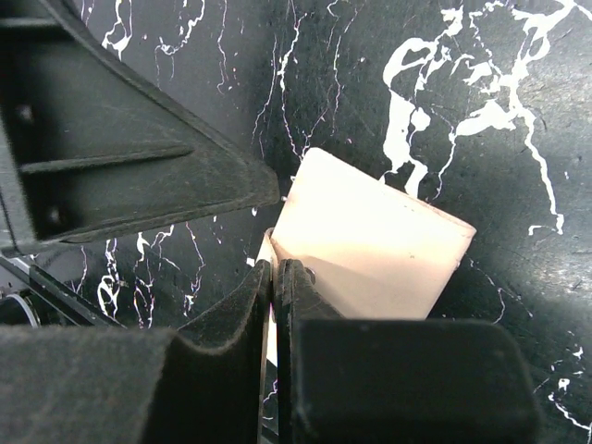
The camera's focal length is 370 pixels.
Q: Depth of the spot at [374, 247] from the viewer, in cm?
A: Close to 14 centimetres.
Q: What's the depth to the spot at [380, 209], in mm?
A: I'd estimate 137 millimetres.
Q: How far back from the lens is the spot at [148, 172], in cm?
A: 12 centimetres or so.
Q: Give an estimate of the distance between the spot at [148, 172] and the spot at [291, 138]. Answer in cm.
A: Best guess: 8 centimetres.
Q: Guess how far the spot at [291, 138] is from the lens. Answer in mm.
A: The depth is 175 millimetres.
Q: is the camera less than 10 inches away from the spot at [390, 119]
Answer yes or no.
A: Yes.
